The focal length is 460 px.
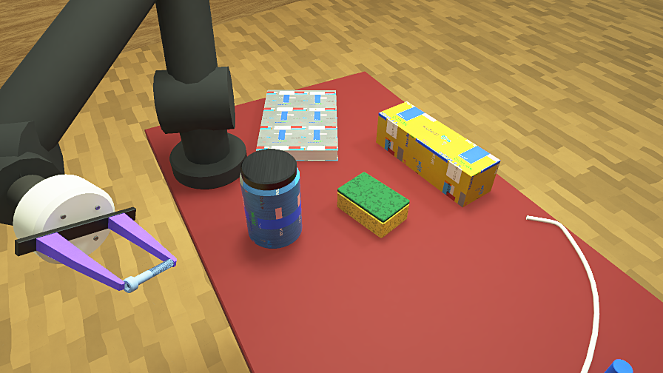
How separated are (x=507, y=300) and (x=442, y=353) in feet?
0.422

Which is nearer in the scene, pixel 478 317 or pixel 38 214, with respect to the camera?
pixel 38 214

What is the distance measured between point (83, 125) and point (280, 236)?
222.5 cm

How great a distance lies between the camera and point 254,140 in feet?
2.916

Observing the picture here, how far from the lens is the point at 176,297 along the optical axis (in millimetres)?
1641

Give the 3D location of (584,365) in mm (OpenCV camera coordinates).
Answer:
(301, 213, 543)

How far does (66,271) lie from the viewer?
1720 millimetres

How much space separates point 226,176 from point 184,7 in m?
0.270

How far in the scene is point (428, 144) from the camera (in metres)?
0.768

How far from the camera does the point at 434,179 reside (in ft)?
2.568

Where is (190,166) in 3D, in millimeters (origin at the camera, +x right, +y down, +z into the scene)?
(-238, -34, 771)

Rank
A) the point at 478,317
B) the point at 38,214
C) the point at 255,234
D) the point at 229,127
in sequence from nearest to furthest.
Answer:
the point at 38,214 → the point at 478,317 → the point at 255,234 → the point at 229,127

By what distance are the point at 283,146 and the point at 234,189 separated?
0.398ft

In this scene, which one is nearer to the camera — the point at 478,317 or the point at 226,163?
the point at 478,317

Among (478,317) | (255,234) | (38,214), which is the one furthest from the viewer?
(255,234)

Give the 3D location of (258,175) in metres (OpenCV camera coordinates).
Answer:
(-0.097, -0.015, 0.606)

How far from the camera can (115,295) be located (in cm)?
164.3

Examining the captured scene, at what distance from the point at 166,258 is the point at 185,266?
4.586 ft

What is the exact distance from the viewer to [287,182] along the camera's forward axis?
60.8 centimetres

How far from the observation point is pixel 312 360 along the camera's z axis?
1.806ft

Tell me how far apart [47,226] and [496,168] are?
625 millimetres

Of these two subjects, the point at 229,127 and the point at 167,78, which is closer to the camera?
the point at 167,78

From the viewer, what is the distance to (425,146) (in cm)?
76.9
